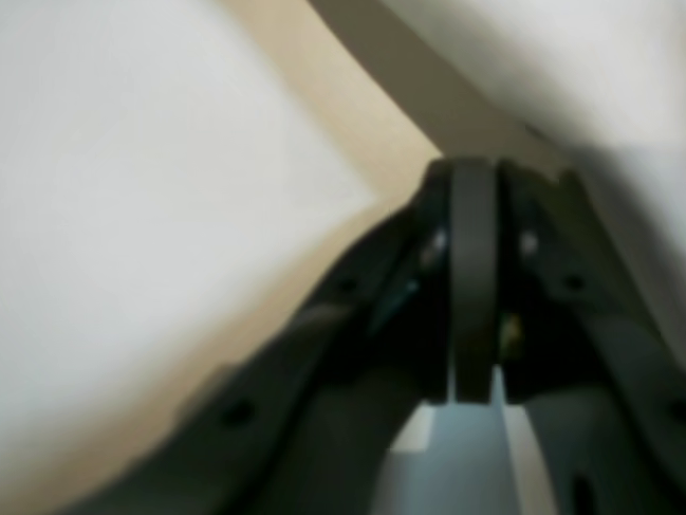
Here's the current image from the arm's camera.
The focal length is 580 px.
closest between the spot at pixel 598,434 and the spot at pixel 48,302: the spot at pixel 598,434
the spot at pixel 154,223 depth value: 0.143 m
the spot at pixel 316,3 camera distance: 0.132 m
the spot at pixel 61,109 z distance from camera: 0.142 m
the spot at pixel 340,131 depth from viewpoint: 0.136 m
